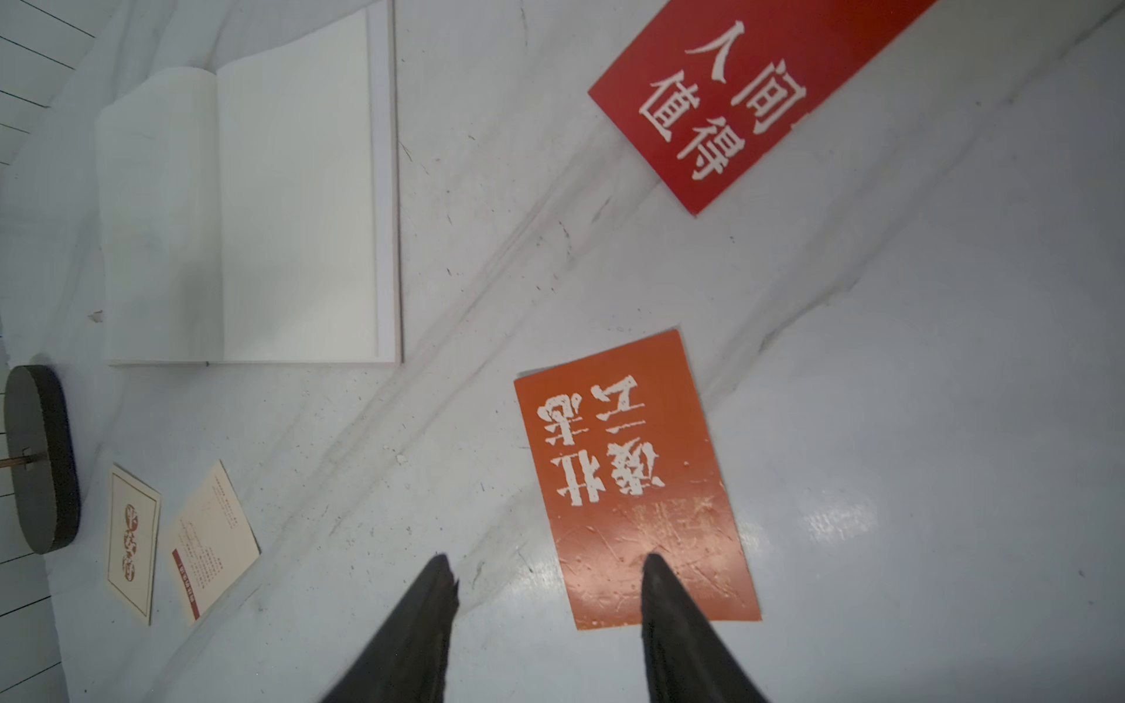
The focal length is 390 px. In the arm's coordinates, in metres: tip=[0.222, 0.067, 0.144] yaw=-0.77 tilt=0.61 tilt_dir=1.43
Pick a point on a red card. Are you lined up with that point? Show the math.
Red card: at (728, 69)
Going straight down, the gripper lands at: (640, 455)
Gap right in the image ~ 0.044 m
Gap up in the image ~ 0.186 m
Image right, in the arm's axes = (cos(yaw), sin(yaw)) = (cos(-0.77), sin(-0.77)) = (0.718, -0.696)
Image up, in the arm's axes = (-sin(yaw), cos(yaw)) = (0.696, 0.718)
Move = gap right * image right + gap up * image up = 0.044 * (0.718, -0.696) + 0.186 * (0.696, 0.718) = (0.161, 0.103) m
Goal = tip + move = (0.222, 0.067) + (0.161, 0.103) = (0.383, 0.170) m
Distance to move = sqrt(0.161**2 + 0.103**2) = 0.191 m
Lined up (within 0.02 m)? 0.191 >= 0.02, so no
